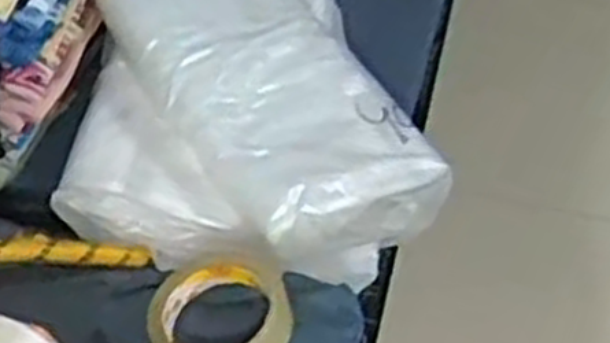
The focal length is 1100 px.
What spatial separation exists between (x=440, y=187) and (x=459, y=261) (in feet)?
3.35

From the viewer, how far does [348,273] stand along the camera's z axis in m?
0.83

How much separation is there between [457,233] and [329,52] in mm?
899

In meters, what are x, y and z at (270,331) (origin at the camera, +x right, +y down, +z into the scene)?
(-0.023, 0.109, 0.747)

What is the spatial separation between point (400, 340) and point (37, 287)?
1.17 meters

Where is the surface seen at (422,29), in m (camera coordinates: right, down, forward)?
(0.123, -0.148, 1.164)

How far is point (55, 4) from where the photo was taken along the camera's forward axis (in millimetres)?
872

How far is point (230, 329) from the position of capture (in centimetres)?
78.6

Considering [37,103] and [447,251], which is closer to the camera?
[37,103]

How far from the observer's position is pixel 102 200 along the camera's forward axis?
2.707 feet

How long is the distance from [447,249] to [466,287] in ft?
0.28

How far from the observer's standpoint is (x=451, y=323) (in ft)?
6.21

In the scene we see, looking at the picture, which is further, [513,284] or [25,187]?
[513,284]

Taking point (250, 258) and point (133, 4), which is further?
point (133, 4)

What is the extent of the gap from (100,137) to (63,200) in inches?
3.74

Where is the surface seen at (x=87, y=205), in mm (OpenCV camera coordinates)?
(-164, 25, 816)

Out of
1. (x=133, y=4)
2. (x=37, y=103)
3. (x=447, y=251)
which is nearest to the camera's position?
(x=37, y=103)

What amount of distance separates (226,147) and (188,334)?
16.7cm

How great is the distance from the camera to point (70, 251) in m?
0.78

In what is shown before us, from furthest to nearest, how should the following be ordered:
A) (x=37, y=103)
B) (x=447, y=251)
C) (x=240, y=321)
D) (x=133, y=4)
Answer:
(x=447, y=251) > (x=133, y=4) > (x=37, y=103) > (x=240, y=321)

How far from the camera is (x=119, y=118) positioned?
91.9 centimetres

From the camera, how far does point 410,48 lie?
46.11 inches

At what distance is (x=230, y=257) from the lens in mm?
821
